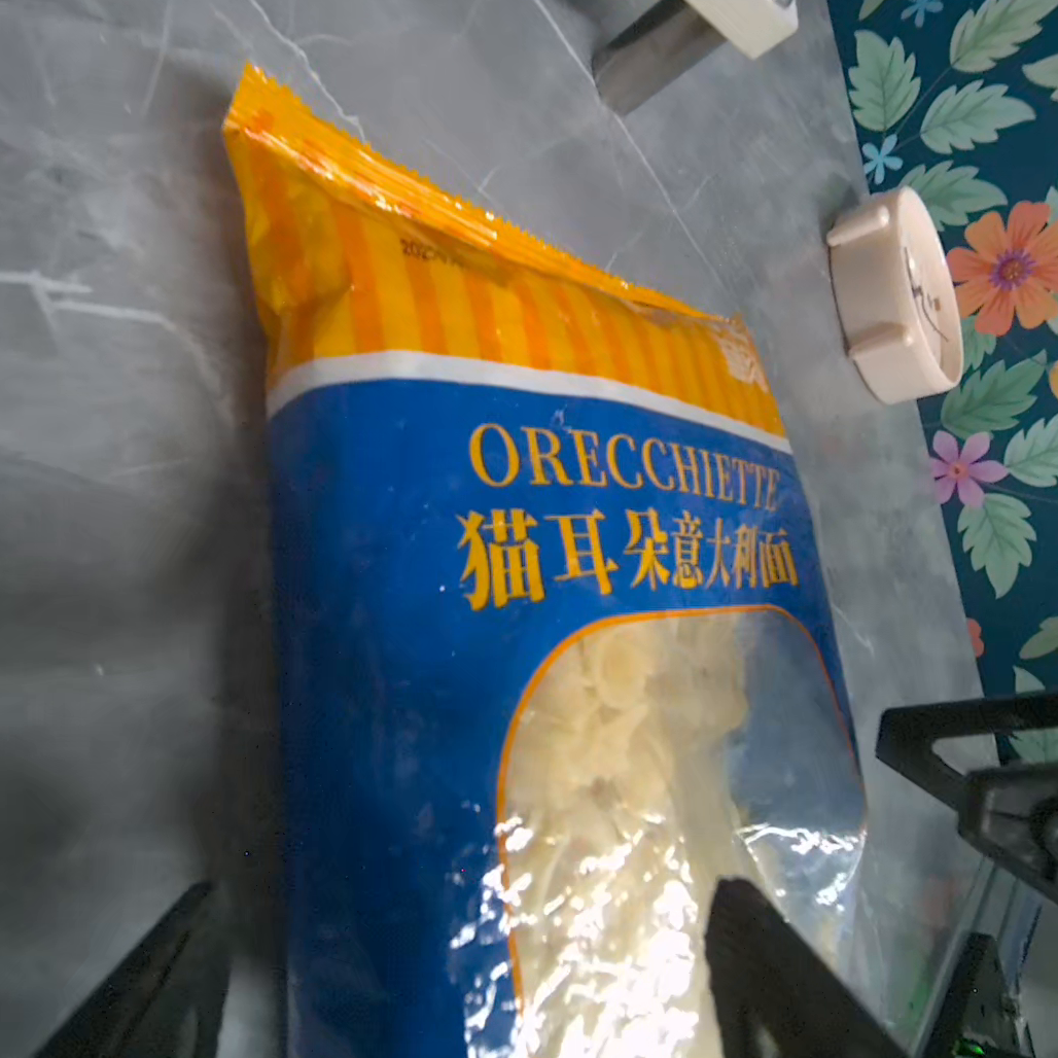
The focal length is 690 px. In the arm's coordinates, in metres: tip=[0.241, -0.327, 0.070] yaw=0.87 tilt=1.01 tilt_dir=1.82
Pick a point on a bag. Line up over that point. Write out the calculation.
Bag: pixel (568, 736)
Going straight down, the gripper lands at: (404, 908)
Error right in the picture ≈ 0.030 m
Error up in the picture ≈ 0.024 m
Picture right, in the arm's axes = (cos(yaw), sin(yaw)) = (cos(0.87), sin(0.87)) = (0.645, 0.764)
Picture up, in the arm's axes = (-sin(yaw), cos(yaw)) = (-0.764, 0.645)
Move = error right × picture right + error up × picture up = 0.030 × (0.645, 0.764) + 0.024 × (-0.764, 0.645) = (0.001, 0.038) m
Target = tip + move = (0.241, -0.327) + (0.001, 0.038) = (0.242, -0.289) m
Length of the move = √(0.001² + 0.038²) = 0.038 m
Lined up before the move (within 0.02 m)? 0.038 ≥ 0.02, so no
